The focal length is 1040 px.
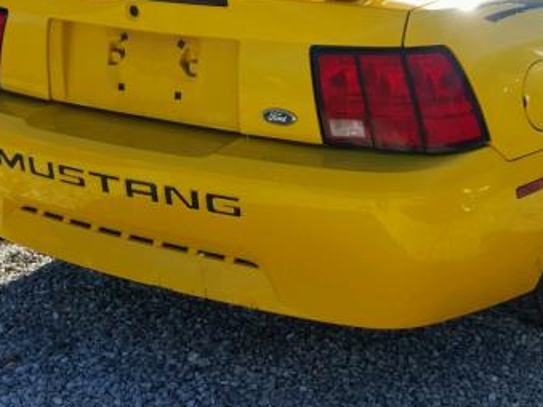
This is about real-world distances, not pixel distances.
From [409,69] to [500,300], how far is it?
71 cm

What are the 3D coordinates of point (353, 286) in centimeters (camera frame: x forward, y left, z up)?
(248, -19, -20)

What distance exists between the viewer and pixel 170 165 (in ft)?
8.39

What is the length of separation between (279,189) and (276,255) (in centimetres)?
18

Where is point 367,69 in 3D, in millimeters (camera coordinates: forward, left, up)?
(2383, -222, 309)

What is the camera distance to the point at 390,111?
2.39 metres

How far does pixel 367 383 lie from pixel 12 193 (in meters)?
1.11

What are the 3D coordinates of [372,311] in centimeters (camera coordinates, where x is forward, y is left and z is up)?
(252, -24, -26)

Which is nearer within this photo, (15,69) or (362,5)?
(362,5)

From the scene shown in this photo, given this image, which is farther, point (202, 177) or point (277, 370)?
point (277, 370)

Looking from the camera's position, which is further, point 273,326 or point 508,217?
point 273,326

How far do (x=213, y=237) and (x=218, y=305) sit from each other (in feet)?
2.56

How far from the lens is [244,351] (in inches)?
120

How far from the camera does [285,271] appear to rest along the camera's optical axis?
253 cm

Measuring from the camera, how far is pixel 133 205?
2660 millimetres

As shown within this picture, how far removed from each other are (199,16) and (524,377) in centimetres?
134

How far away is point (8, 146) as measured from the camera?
2853mm

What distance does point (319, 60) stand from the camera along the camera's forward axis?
242cm

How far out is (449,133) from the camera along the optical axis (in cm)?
239

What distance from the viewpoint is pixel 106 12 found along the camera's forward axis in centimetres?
269

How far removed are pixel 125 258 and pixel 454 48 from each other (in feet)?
3.35
